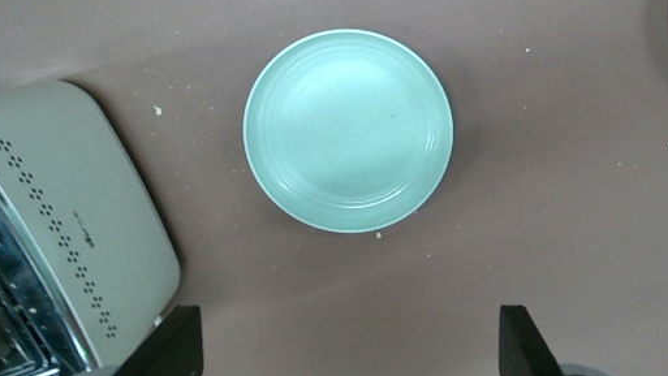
Question: Scanning the image from left to right, would you reach the toaster before or after the gripper?
Answer: before

Question: When packing items in order from the camera's right side to its left side, would the gripper be packed after the toaster?
Answer: no

